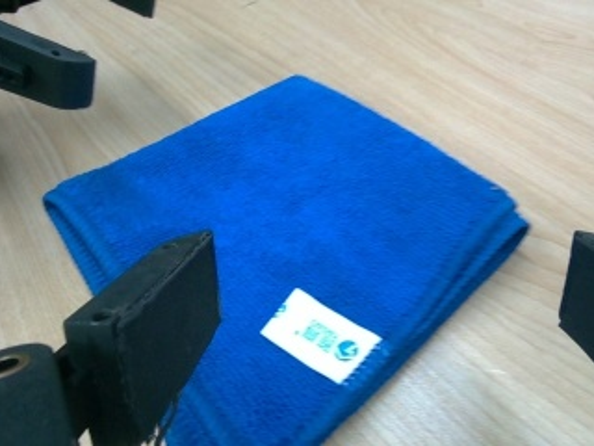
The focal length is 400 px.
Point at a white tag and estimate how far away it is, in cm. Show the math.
Position in the image: (309, 329)
Edges: (277, 312), (360, 361)
Apparent size = sqrt((360 - 277)**2 + (361 - 312)**2) = 96 px
True size ~ 3.4 cm
Depth = focal length * true size / apparent size = 400 * 3.4 / 96 = 14.2 cm
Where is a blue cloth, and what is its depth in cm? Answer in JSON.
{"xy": [349, 216], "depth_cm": 16.7}
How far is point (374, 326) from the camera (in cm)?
13.8
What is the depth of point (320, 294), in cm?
14.7
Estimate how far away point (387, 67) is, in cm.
26.0
